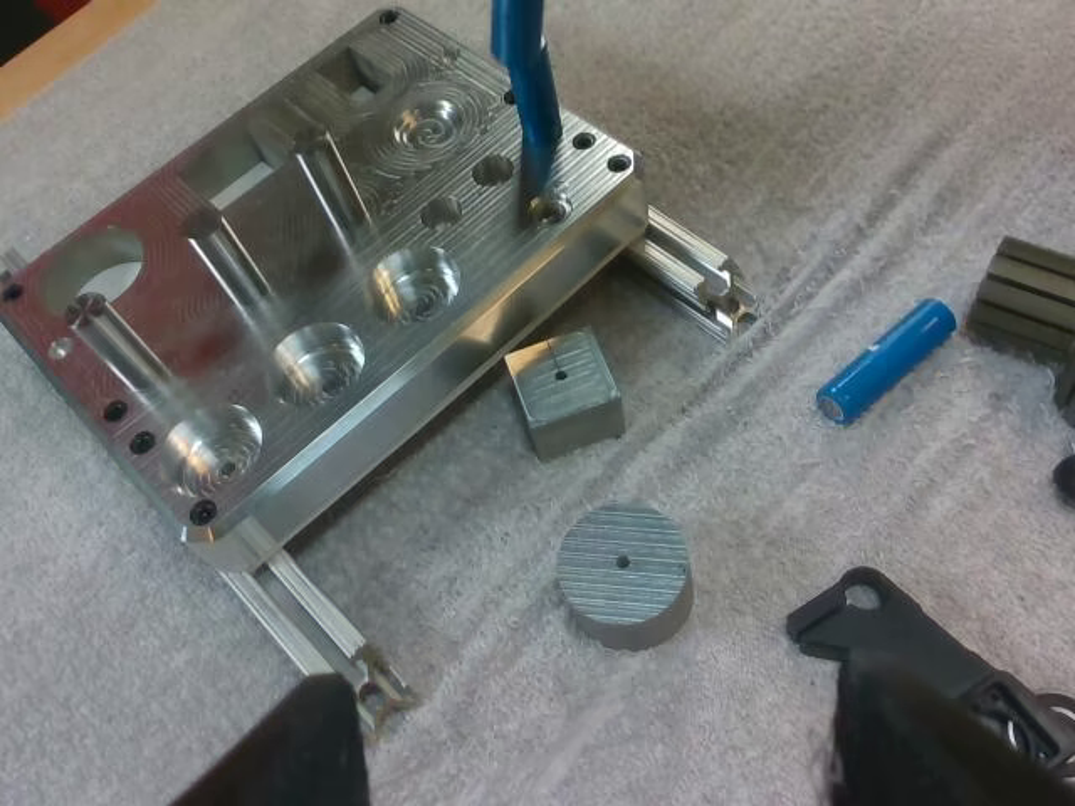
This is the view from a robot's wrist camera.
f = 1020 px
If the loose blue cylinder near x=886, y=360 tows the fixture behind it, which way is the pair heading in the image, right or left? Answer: right
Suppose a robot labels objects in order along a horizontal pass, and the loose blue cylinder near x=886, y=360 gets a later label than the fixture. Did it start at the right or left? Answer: left
